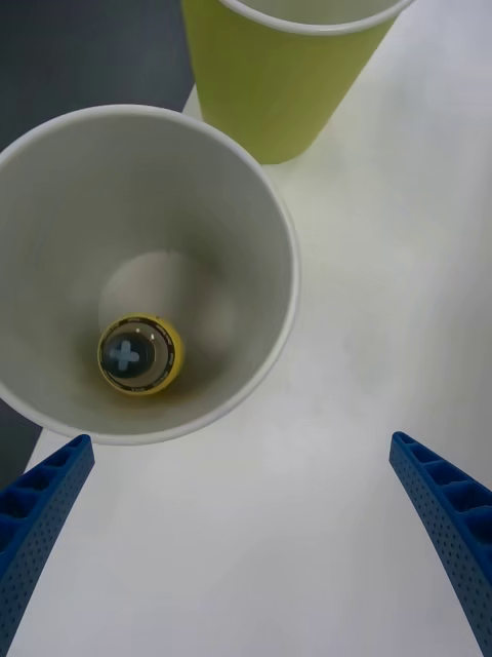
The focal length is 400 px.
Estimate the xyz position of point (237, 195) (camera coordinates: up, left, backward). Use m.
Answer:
(0.097, 0.005, -0.290)

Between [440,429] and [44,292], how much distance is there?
45.4cm

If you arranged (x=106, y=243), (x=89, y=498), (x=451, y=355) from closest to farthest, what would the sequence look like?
(x=106, y=243) → (x=89, y=498) → (x=451, y=355)

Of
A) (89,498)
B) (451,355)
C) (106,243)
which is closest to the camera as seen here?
(106,243)

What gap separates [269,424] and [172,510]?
143mm

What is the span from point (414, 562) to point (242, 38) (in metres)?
0.548

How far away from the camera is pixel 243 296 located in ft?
1.388

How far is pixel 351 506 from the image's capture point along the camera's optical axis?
1.519ft

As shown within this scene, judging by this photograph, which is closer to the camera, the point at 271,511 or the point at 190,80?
the point at 271,511

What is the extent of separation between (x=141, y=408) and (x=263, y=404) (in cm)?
17.9

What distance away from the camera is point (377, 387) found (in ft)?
1.575

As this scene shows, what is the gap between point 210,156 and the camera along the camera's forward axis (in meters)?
0.272

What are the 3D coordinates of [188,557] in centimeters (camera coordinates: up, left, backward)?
(-25.1, 6.2, -44.2)

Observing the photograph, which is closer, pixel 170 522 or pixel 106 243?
pixel 106 243

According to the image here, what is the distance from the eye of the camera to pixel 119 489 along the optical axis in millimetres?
443

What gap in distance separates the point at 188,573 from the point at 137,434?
0.961 ft

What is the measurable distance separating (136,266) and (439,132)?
42.6 centimetres

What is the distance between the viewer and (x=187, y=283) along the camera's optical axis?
1.530ft

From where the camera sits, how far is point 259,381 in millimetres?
241

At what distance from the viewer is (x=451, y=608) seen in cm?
46.3

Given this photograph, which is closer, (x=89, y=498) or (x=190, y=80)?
(x=89, y=498)

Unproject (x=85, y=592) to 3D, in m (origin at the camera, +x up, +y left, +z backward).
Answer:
(-0.282, 0.171, -0.429)

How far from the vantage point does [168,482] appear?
44.8 cm
